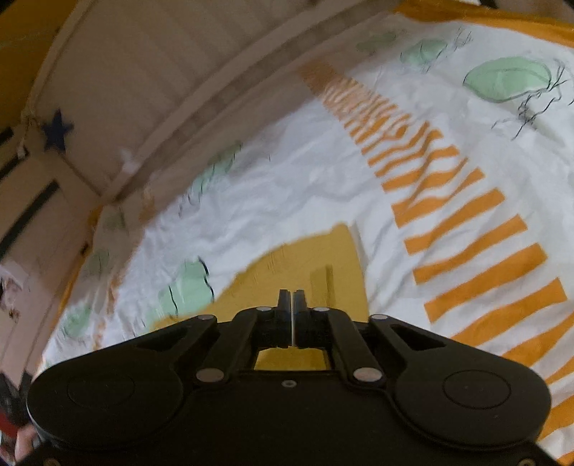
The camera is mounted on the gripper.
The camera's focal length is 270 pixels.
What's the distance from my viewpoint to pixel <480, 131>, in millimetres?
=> It's roughly 214mm from the lens.
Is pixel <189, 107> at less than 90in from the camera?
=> Yes
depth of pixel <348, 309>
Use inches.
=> 7.8in, roughly.
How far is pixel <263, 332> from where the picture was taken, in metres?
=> I'd say 0.096m.
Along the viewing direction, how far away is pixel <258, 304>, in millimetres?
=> Looks like 266mm.
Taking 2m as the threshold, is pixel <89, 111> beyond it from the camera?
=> No
